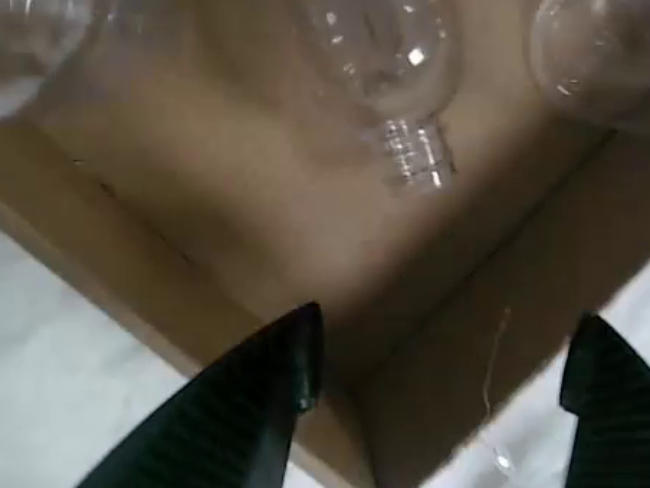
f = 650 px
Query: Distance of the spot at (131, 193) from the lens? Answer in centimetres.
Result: 17.8
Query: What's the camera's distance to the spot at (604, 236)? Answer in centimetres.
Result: 15.1
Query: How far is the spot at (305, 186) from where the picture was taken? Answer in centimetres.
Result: 18.1
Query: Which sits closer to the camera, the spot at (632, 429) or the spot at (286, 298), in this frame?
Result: spot at (632, 429)
